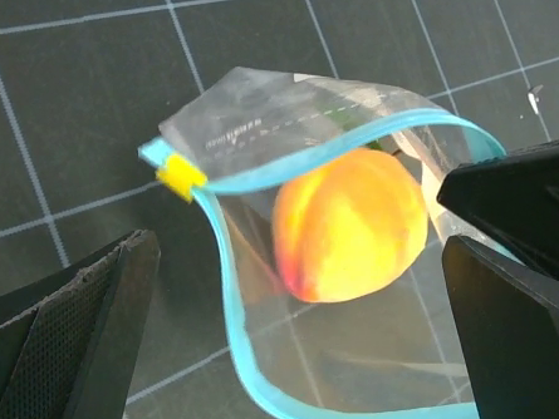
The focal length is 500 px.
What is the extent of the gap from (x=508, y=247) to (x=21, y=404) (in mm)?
136

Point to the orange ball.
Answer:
[348,223]

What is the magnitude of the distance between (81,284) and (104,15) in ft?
0.809

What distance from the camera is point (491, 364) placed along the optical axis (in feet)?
0.371

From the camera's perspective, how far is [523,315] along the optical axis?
0.315 feet

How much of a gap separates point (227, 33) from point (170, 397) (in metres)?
0.232

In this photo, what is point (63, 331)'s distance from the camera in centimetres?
9.7

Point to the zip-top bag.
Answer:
[245,121]

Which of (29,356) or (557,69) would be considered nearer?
(29,356)

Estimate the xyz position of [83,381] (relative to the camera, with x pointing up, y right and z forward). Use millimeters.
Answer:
(-36, -41, 106)

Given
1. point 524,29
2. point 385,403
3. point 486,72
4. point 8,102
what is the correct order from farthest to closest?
point 524,29 → point 486,72 → point 385,403 → point 8,102

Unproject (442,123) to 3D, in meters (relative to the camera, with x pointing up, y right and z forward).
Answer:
(0.028, 0.053, 0.155)

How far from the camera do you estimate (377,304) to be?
0.348m

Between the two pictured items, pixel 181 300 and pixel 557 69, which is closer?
pixel 181 300

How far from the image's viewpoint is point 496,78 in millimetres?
433

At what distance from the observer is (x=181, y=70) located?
12.44 inches

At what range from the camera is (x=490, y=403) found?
4.52 inches

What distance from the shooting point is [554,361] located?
0.084 meters

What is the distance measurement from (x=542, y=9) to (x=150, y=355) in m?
0.485
